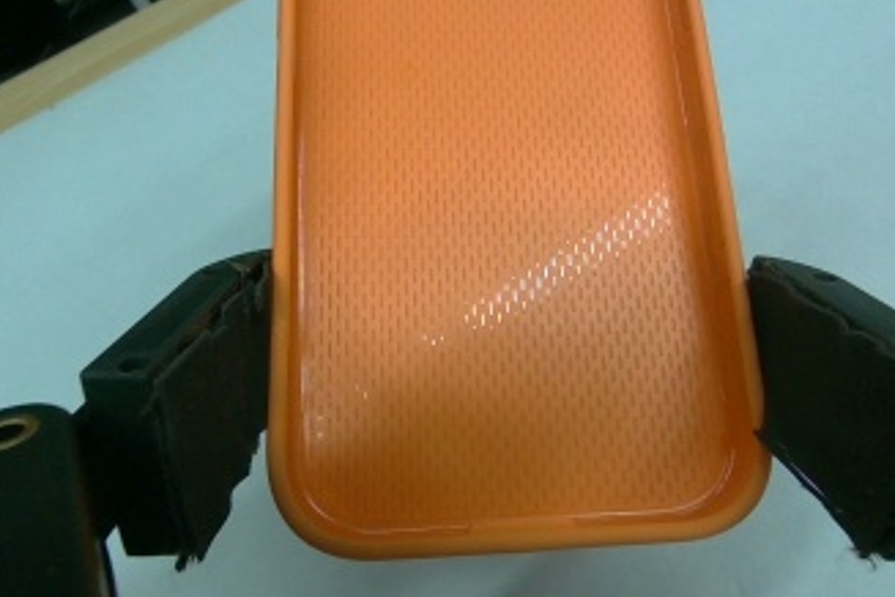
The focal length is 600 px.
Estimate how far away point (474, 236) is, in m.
0.094
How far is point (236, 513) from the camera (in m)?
0.172
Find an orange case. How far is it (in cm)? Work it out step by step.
Position in the image: (504, 245)
Edges: (275, 249), (737, 249)
Apparent size = 737 - 275 = 462 px
Real size: about 6.8 cm
Depth = focal length * real size / apparent size = 600 * 6.8 / 462 = 8.8 cm
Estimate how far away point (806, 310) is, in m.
0.073
